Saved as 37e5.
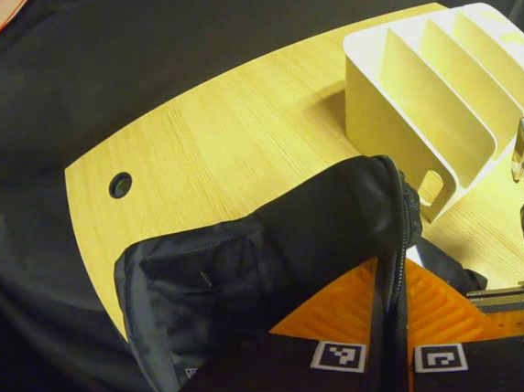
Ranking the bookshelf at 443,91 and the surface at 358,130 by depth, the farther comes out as the surface at 358,130.
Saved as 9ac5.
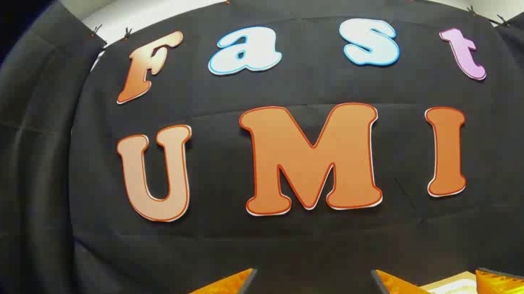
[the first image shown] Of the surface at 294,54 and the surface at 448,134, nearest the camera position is the surface at 448,134.
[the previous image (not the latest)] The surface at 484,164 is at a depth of 29.8 centimeters.
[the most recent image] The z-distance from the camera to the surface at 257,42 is 48.5 centimeters.
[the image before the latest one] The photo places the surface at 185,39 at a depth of 47.8 centimeters.
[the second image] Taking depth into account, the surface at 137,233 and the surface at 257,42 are 60.9 centimeters apart.
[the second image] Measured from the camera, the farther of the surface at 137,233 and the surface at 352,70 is the surface at 137,233.
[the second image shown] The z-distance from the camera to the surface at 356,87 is 43.4 centimeters.
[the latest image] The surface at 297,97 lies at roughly 45.2 centimeters from the camera.
